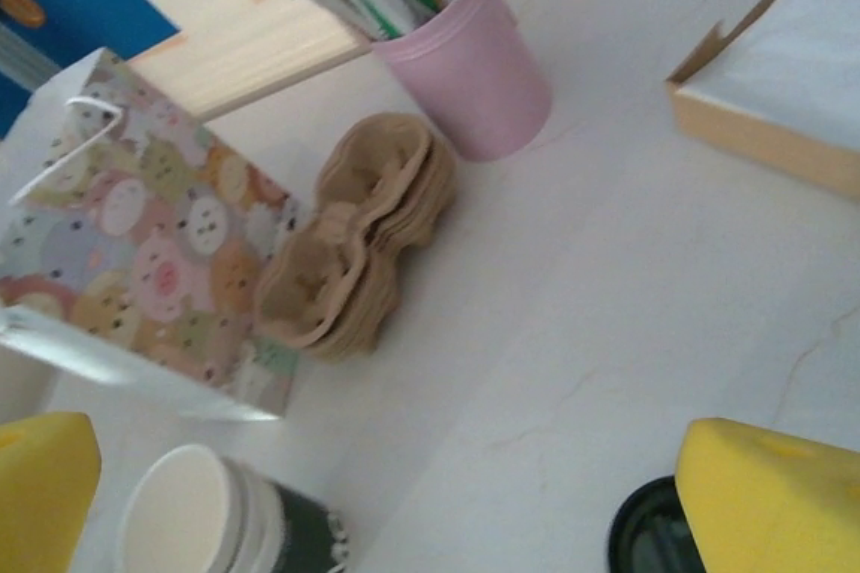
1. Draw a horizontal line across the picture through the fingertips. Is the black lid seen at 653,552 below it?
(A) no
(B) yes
B
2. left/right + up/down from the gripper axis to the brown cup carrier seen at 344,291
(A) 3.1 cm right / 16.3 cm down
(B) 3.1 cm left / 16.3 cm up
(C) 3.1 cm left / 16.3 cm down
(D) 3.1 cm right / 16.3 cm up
C
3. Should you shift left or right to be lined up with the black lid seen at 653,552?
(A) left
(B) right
B
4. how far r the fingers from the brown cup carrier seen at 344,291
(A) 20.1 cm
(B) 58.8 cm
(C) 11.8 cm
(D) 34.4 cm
D
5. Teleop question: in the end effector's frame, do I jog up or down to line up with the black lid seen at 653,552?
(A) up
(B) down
B
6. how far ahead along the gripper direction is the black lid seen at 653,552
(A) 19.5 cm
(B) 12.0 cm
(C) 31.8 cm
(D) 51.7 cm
B
